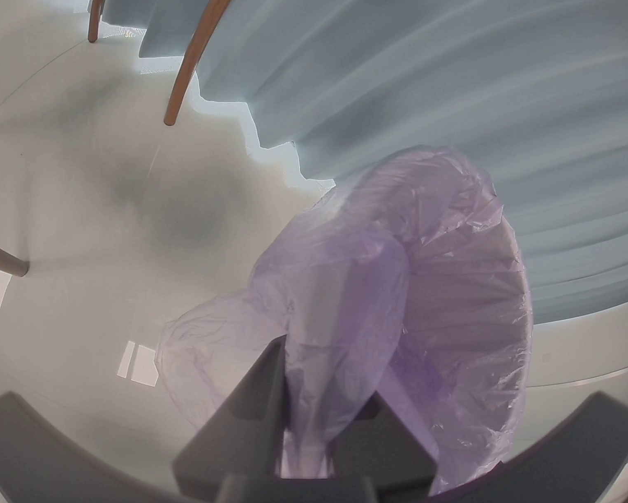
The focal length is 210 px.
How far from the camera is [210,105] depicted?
0.444 m

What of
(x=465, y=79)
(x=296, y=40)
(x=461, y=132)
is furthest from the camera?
(x=461, y=132)

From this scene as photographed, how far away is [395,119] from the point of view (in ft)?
1.312

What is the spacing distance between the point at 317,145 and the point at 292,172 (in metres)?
0.127

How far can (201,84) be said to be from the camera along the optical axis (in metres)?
0.372

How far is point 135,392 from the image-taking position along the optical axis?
27.3 centimetres

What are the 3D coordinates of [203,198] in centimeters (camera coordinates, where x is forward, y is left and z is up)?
(42.7, 24.5, 11.4)

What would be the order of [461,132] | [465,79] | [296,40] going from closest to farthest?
[465,79]
[296,40]
[461,132]

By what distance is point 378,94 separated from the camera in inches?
15.58

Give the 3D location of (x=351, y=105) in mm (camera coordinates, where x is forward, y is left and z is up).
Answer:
(442, -95, 349)

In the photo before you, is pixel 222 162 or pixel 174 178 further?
pixel 222 162

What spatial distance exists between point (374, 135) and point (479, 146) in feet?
0.907

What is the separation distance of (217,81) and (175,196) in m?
0.285

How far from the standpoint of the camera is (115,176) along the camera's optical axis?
0.291 meters

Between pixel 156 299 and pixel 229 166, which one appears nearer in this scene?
pixel 156 299

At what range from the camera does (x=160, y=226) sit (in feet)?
1.169

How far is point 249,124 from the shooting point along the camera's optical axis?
1.747 ft

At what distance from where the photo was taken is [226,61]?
12.57 inches

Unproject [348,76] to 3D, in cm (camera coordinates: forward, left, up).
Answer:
(31.9, -7.0, 32.5)

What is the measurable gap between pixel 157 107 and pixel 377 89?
0.514m

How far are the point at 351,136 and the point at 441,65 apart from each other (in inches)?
10.27

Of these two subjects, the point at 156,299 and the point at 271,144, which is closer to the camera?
the point at 156,299

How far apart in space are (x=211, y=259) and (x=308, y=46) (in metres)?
0.514
